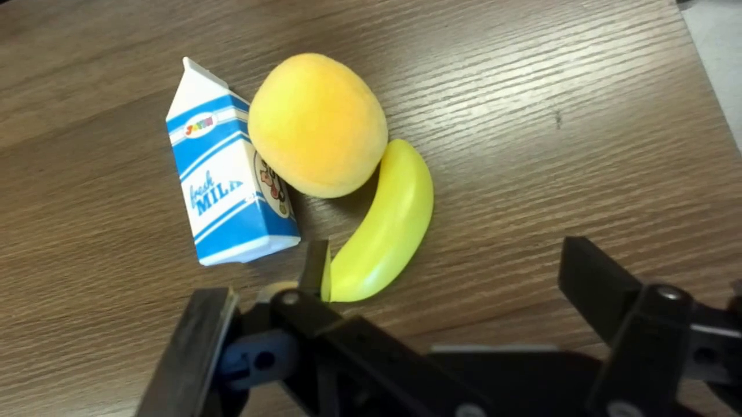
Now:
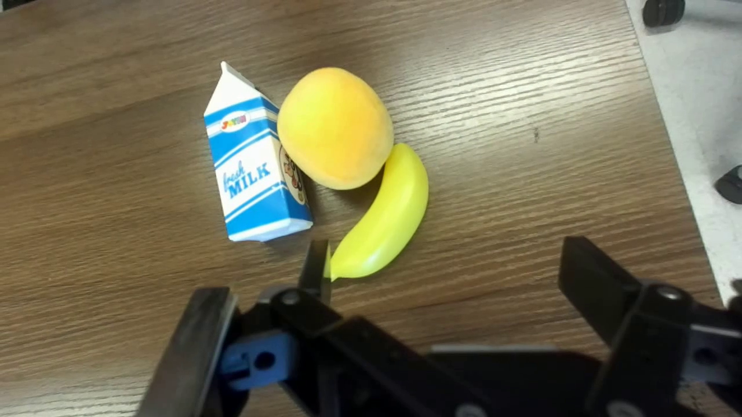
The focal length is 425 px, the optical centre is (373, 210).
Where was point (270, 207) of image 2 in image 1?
[245, 223]
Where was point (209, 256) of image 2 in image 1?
[186, 282]
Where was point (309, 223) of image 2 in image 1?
[296, 239]
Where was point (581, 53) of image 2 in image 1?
[607, 19]
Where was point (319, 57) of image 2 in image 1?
[300, 47]
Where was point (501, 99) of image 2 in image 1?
[513, 80]
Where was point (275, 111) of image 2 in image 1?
[245, 110]
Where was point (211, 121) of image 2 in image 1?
[174, 126]
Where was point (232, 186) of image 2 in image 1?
[200, 201]
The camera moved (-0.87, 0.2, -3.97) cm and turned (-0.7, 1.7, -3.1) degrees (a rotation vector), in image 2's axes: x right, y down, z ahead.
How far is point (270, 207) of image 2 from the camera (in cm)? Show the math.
Same point in image 1: (245, 223)
Lens distortion: small
Corrected for the turn = (245, 223) rotated by (0.7, -1.7, 3.1) degrees = (231, 211)
Disparity in x = 231 - 270 = -39 px
Pixels from centre = 231 - 373 = -142 px
Depth = (focal length × move right - pixels from centre × move ahead) / disparity = (425 × (-0.87) - (-142) × (-3.97)) / (-39) = (-369.75 - 563.74) / (-39) = -933.49 / (-39) = 23.9 cm
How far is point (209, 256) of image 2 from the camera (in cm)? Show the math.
Same point in image 1: (186, 282)
Lens distortion: small
Corrected for the turn = (186, 282) rotated by (0.7, -1.7, 3.1) degrees = (168, 267)
Disparity in x = 168 - 209 = -41 px
Pixels from centre = 168 - 373 = -205 px
Depth = (focal length × move right - pixels from centre × move ahead) / disparity = (425 × (-0.87) - (-205) × (-3.97)) / (-41) = (-369.75 - 813.85) / (-41) = -1183.6 / (-41) = 28.9 cm
